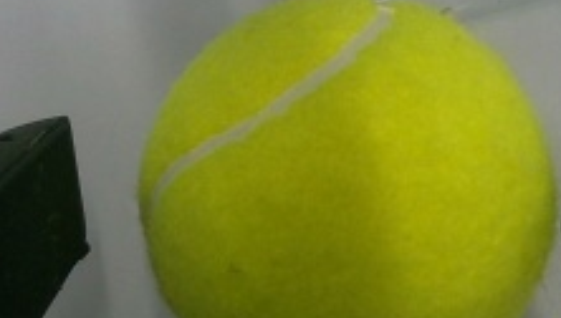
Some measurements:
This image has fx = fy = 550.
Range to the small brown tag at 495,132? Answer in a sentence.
I can't tell, because I don't see any small brown tag.
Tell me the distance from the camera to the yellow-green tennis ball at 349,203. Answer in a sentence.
The camera is 6.4 centimeters from the yellow-green tennis ball at 349,203.
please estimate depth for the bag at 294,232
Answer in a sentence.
No bag in view, so I can't say.
